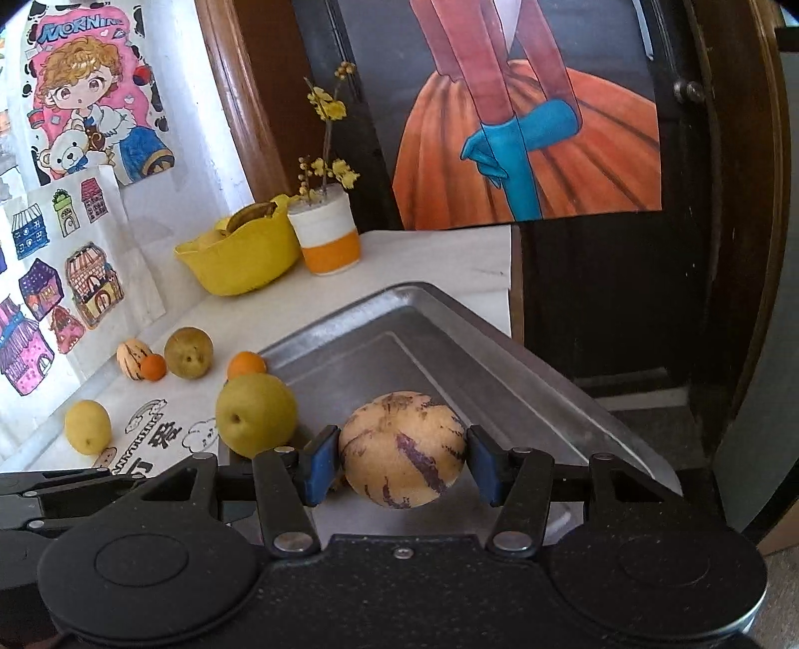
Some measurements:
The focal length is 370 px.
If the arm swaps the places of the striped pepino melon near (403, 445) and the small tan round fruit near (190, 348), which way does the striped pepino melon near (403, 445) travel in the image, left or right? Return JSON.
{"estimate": "left"}
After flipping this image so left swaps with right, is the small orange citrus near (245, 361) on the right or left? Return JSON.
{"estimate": "right"}
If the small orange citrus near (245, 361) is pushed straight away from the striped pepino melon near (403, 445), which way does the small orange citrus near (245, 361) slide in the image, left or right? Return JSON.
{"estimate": "left"}
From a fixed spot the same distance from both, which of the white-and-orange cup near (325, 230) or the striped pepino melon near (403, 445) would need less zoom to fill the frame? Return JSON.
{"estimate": "the white-and-orange cup"}
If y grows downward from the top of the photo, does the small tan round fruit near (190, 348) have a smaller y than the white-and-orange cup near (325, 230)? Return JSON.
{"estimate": "no"}
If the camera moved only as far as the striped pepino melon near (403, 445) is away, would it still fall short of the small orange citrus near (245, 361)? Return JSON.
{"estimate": "yes"}
